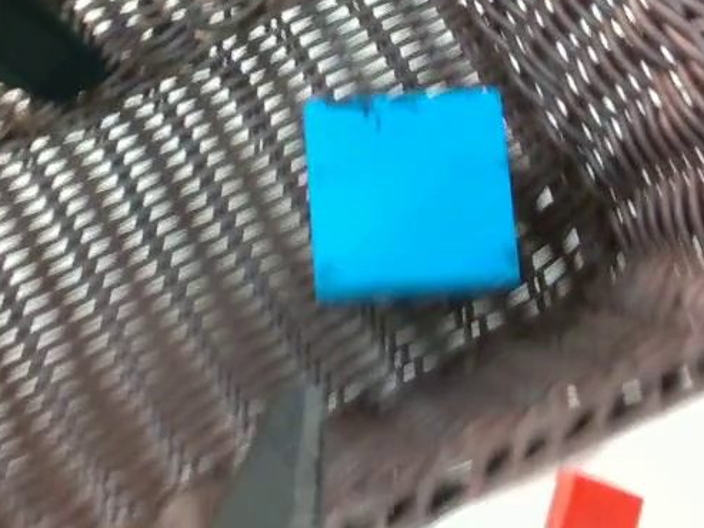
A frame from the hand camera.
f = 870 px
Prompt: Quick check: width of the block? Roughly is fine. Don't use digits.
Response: five centimetres

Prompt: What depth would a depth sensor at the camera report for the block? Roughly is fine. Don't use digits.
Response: twenty-two centimetres

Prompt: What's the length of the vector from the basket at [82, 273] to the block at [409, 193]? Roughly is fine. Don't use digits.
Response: seventeen centimetres

